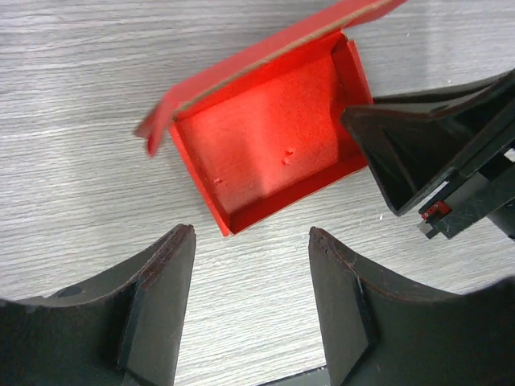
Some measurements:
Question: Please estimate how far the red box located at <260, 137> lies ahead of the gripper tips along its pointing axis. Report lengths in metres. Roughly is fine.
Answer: ~0.09 m

